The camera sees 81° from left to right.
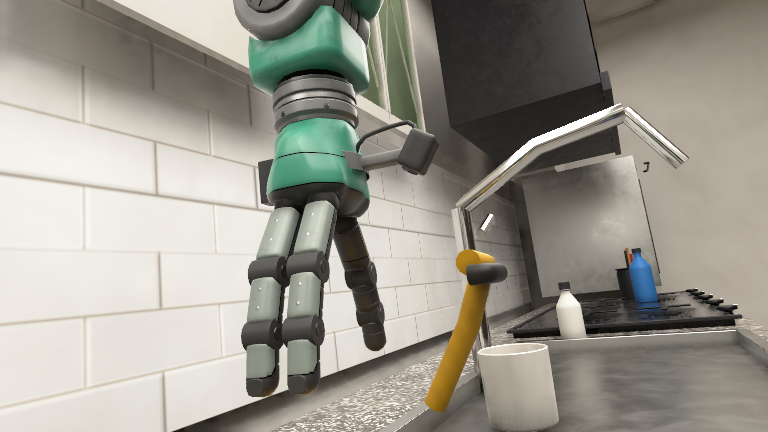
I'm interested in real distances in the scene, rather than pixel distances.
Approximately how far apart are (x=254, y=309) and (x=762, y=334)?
1178 millimetres

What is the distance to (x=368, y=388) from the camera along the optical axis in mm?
917

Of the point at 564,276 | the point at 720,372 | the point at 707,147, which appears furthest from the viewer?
the point at 707,147

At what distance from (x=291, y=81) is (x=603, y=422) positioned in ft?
1.740

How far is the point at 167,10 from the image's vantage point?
667 mm

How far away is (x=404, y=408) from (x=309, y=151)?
575mm

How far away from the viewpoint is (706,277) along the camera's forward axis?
2636 mm

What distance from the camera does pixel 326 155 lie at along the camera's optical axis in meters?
0.278

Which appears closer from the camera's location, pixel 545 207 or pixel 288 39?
pixel 288 39

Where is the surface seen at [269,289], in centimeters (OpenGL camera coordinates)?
(-6.0, -3.8, -23.7)

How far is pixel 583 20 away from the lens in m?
1.385

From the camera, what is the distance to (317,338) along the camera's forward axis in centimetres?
22.4

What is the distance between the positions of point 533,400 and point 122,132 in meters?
0.692

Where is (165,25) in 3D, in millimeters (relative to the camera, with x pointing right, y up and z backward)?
(-317, 277, -658)

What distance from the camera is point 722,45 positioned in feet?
8.861

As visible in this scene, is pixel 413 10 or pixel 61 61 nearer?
pixel 61 61

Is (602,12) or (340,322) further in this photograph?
(602,12)

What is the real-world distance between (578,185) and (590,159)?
62.6cm

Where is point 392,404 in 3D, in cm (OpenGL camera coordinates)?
(1.4, -31.6, -76.1)

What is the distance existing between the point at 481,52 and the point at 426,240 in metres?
0.674

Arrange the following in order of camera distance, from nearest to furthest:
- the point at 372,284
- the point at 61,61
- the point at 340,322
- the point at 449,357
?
the point at 372,284, the point at 449,357, the point at 61,61, the point at 340,322

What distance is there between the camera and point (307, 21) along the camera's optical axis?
294mm

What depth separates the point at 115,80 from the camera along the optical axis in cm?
69.8
